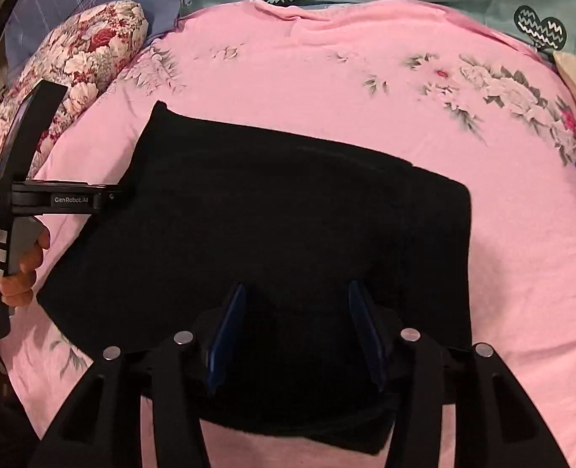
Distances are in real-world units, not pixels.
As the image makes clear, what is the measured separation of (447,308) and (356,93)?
0.227m

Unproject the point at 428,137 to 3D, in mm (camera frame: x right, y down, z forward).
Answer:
(127, -87, 199)

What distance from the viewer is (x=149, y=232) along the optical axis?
0.172m

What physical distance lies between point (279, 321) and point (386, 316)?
0.061 meters

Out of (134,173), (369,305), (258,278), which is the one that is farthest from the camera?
(134,173)

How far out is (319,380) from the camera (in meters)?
0.114

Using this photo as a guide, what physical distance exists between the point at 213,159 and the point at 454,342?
20.4cm

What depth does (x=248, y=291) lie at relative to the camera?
5.51 inches

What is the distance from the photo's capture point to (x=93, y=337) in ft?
0.471

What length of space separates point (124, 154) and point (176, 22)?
436 millimetres

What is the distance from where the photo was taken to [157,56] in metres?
0.395

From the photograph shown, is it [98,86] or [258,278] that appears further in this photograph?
[98,86]

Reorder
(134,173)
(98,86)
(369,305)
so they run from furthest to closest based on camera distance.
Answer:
(98,86) > (134,173) > (369,305)

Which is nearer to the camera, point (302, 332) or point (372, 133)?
point (302, 332)

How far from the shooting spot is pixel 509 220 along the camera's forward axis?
0.149 metres

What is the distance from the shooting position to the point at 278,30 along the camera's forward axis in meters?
0.340

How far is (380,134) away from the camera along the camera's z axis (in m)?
0.210

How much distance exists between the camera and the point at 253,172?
0.175 meters

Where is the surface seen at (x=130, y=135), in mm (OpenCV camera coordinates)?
(-214, -129, 285)

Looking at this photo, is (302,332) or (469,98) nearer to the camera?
(302,332)

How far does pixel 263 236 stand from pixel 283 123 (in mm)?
137

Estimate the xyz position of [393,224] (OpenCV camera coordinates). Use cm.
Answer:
(6.1, -0.5, 14.2)

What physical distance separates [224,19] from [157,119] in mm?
363
